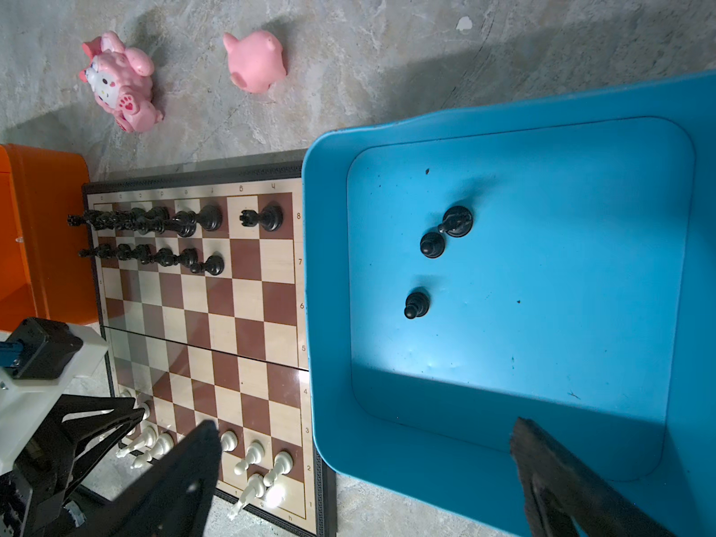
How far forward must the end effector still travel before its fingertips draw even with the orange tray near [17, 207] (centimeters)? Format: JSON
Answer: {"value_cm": 22.0}
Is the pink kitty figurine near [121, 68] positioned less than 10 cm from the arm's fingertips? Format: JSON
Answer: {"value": false}
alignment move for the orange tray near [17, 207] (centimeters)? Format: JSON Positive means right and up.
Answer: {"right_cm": -32.6, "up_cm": 0.4}
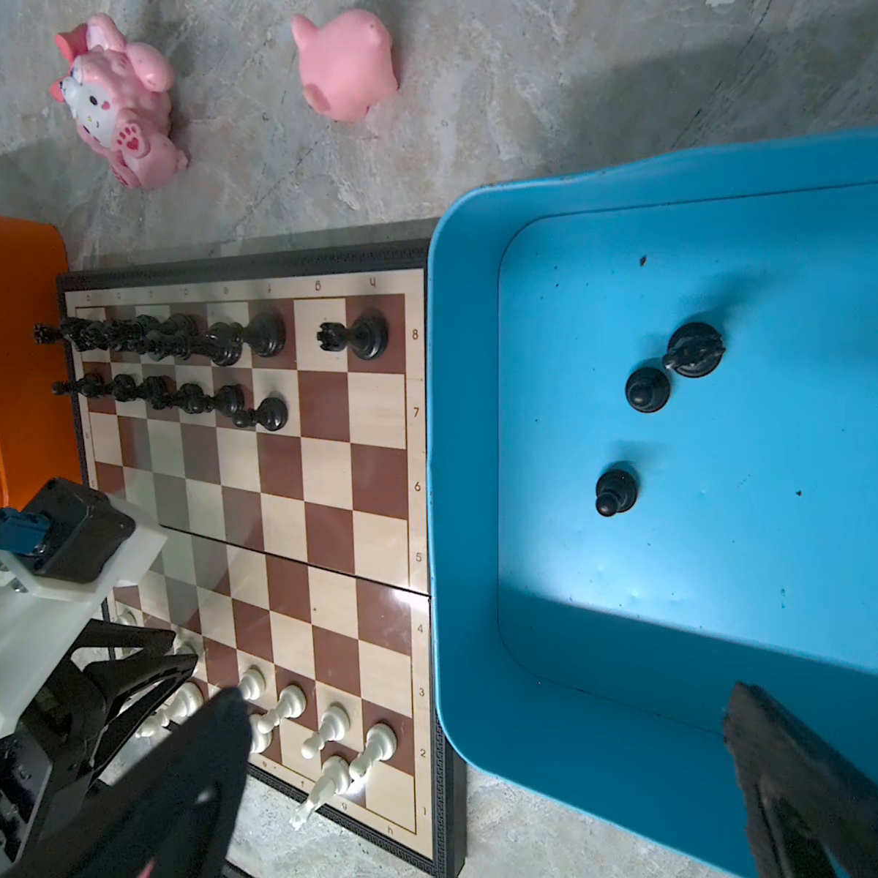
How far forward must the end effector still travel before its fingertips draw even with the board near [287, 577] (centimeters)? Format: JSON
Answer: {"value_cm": 14.2}
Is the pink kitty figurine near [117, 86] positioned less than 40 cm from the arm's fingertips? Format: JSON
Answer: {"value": true}
